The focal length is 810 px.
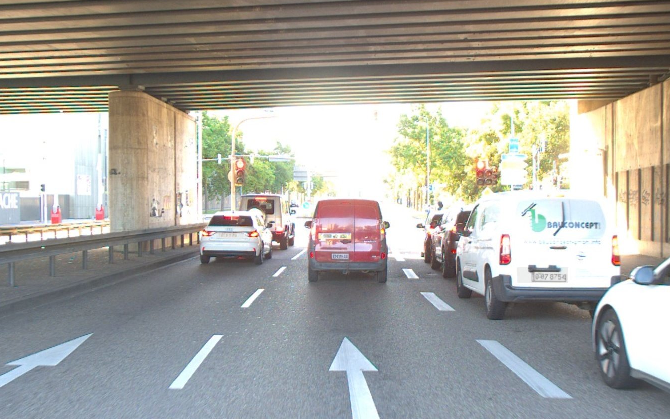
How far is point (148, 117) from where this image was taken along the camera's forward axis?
2519 centimetres

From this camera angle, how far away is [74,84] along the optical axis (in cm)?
2587

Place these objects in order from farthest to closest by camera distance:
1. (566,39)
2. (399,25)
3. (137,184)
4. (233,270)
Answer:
(137,184) → (233,270) → (566,39) → (399,25)

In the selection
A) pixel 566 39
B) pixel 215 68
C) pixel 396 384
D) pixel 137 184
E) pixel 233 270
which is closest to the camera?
pixel 396 384

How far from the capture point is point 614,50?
20.3 meters

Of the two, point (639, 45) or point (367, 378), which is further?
point (639, 45)

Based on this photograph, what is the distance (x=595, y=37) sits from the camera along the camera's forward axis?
18.5m

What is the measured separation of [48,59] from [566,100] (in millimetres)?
18426

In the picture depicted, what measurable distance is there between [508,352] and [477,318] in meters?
3.06

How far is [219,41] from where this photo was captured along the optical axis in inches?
717

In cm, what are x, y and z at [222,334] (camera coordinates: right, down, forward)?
(-141, 149, 1008)

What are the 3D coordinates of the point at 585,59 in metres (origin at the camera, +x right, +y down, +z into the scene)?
(7.13, -4.05, 23.21)

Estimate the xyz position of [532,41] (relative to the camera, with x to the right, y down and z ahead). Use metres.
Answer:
(4.55, -3.69, 18.76)

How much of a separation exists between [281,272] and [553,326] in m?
9.93

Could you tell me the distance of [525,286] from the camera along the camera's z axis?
445 inches

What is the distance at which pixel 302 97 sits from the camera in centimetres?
2851

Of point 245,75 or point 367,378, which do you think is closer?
point 367,378

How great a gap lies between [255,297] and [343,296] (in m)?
1.64

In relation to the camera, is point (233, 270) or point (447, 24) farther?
point (233, 270)

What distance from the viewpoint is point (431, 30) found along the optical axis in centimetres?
1739

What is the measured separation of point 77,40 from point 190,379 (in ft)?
41.9

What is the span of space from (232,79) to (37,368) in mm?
17990

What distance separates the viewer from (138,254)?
2423cm
